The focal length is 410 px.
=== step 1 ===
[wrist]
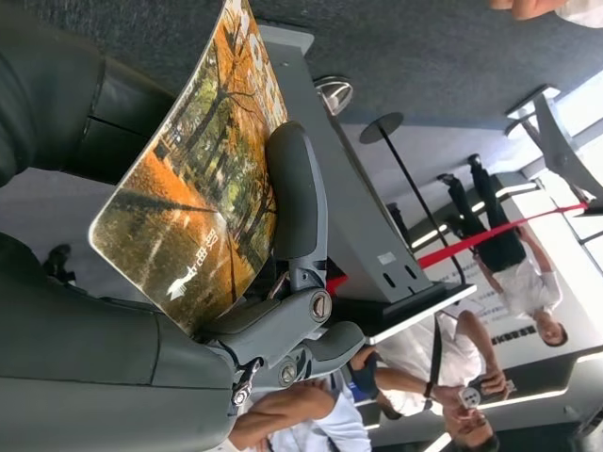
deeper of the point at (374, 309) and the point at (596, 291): the point at (596, 291)
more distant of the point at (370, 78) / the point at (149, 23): the point at (370, 78)
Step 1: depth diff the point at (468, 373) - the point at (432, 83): -0.4 m
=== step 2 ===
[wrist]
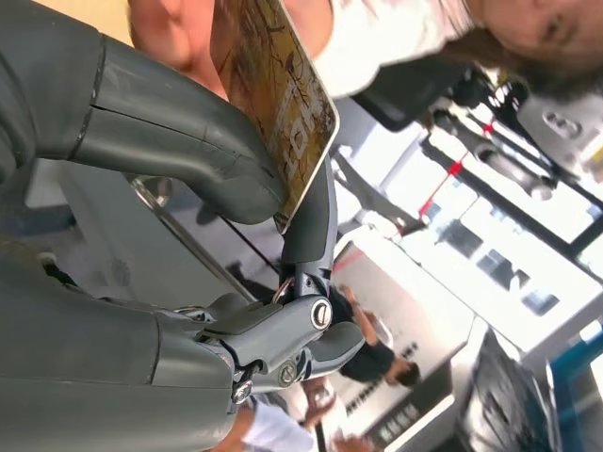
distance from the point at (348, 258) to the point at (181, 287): 4.7 m
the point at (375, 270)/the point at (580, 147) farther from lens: the point at (375, 270)
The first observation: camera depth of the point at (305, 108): 1.3 m
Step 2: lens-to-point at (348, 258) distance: 5.7 m
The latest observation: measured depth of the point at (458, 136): 1.9 m
